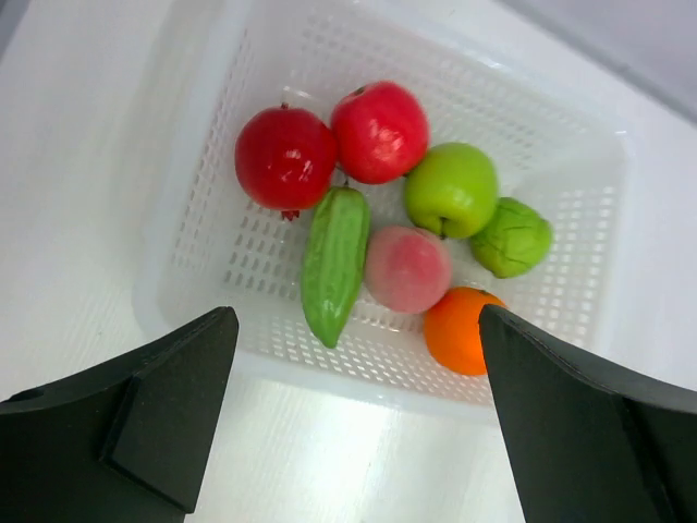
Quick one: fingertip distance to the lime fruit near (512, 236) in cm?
25.1
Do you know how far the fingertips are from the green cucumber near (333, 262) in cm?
17.3
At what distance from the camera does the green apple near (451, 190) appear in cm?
32.9
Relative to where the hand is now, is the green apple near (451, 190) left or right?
right
